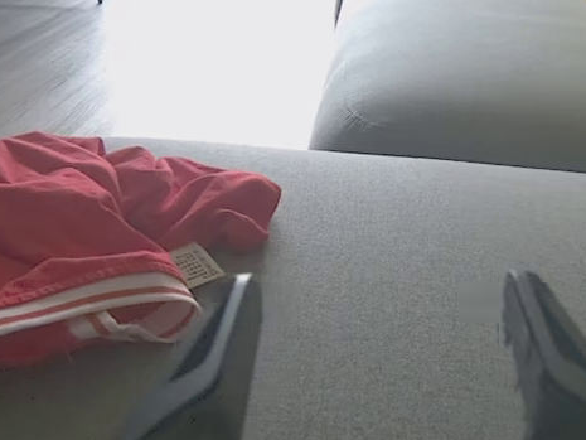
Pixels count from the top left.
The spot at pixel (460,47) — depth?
0.82 metres
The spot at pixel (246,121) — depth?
1.54 metres
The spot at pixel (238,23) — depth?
2.35 metres
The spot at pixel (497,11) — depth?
1.02 metres
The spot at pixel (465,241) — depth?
0.36 metres
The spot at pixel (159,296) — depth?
0.28 metres
